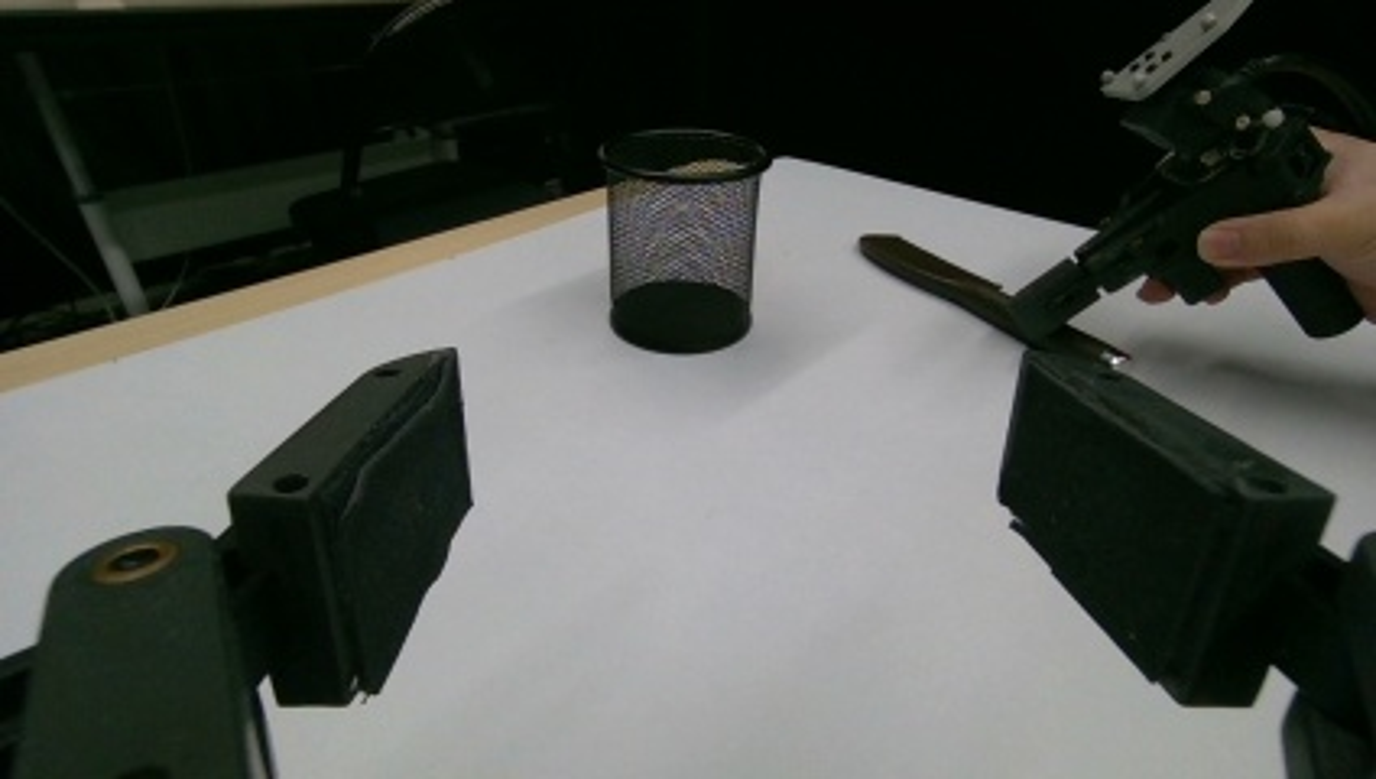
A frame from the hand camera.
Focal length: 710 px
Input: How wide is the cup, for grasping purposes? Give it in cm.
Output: 7.5
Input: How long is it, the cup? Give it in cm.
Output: 12.7
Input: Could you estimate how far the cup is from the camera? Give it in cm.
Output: 36.8
